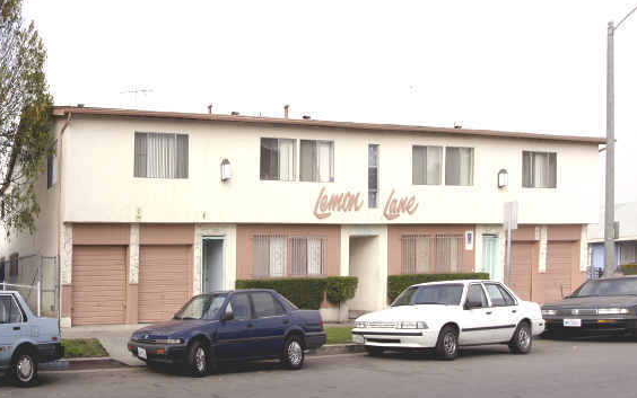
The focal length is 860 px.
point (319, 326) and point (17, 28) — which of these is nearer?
point (319, 326)

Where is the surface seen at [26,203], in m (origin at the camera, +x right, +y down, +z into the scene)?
(-8.00, 0.12, 23.65)

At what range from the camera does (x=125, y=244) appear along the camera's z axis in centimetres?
2222

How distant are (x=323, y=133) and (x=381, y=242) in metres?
3.77

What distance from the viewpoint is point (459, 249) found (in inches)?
1070

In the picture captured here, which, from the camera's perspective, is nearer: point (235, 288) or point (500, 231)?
point (235, 288)

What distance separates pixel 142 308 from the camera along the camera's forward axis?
73.7ft

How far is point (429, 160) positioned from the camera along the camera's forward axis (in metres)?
26.5

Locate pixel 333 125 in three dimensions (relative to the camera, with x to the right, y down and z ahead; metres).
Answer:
(0.43, -2.09, 24.48)

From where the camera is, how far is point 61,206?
2146 centimetres

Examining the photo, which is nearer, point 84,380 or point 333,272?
point 84,380

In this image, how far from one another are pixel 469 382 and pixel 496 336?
376cm

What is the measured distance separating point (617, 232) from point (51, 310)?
584 inches

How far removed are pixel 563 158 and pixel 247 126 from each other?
11.2m

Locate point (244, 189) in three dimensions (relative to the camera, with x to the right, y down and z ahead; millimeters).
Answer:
(-2020, -247, 23542)

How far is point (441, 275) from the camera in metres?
26.3

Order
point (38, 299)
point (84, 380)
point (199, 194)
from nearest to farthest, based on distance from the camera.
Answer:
1. point (84, 380)
2. point (38, 299)
3. point (199, 194)

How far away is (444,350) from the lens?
1568 cm

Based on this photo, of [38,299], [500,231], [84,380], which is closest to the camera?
[84,380]

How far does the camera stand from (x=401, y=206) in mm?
25847

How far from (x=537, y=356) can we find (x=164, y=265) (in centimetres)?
1033

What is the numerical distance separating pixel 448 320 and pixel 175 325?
4997 millimetres

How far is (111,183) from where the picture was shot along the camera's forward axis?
2193 cm
